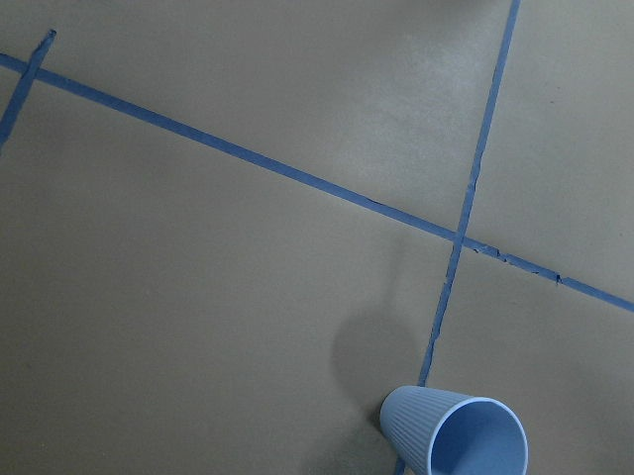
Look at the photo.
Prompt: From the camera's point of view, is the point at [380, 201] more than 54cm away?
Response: No.

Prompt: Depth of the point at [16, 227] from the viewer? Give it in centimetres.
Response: Around 34.3cm.

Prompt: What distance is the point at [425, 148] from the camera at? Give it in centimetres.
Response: Around 45.3cm.

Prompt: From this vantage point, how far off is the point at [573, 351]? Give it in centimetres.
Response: Around 48.6cm.

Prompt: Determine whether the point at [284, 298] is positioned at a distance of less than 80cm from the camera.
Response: Yes.

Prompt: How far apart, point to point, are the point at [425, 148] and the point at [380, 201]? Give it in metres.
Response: Around 0.073m.

